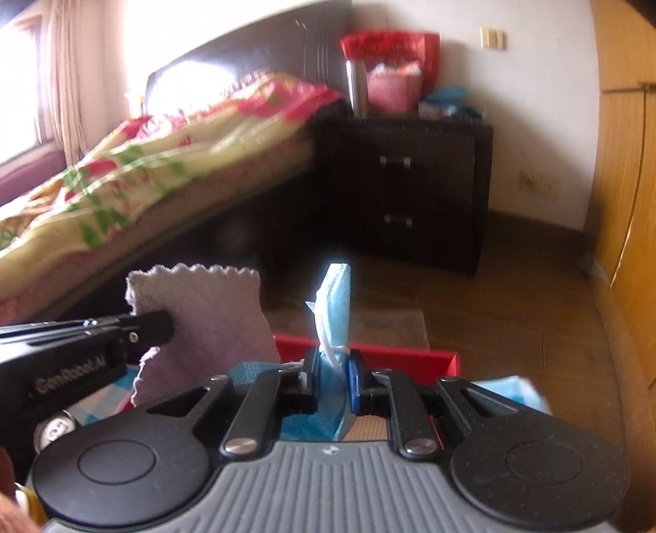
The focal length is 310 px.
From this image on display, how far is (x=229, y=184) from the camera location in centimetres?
61.9

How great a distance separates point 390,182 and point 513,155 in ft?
1.77

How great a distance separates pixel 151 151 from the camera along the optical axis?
641 millimetres

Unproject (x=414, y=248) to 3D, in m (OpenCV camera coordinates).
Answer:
(0.254, -0.109, 0.909)

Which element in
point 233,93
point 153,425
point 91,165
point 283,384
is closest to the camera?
point 153,425

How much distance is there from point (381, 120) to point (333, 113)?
0.620ft

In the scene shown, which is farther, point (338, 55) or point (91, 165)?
point (338, 55)

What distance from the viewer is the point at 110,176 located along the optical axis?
43.4cm

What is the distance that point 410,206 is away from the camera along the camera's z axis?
83.7cm

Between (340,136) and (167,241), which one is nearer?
(167,241)

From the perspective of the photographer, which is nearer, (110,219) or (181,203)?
(110,219)

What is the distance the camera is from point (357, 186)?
2.901 feet

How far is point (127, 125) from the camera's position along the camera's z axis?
1080 mm

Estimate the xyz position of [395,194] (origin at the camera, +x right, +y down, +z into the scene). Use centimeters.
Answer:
(18.3, -25.7, 83.8)

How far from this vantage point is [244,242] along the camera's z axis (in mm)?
723

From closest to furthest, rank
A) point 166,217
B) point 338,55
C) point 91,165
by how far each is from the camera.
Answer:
point 166,217
point 91,165
point 338,55

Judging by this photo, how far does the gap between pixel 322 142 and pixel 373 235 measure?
13.05 inches

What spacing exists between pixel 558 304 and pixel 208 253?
954 millimetres

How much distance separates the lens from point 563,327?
25.35 inches

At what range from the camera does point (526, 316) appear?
703 mm

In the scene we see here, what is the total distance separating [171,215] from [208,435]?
0.55 m

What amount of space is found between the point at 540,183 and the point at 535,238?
0.21m

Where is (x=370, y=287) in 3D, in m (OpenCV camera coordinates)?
(0.113, 0.009, 0.878)
